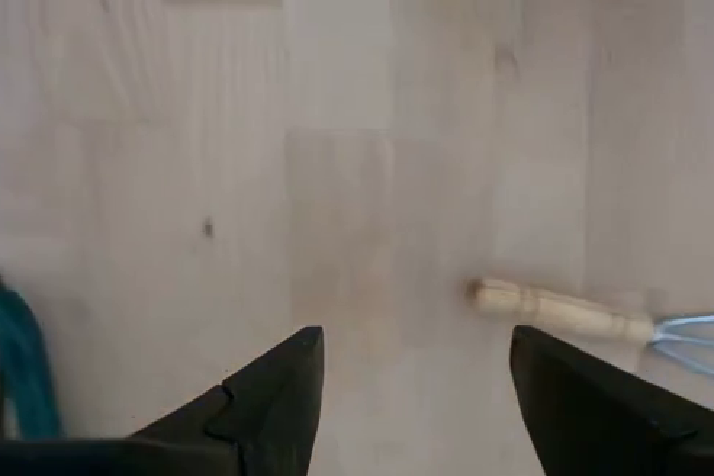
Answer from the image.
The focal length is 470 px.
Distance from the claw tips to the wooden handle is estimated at 141 mm.
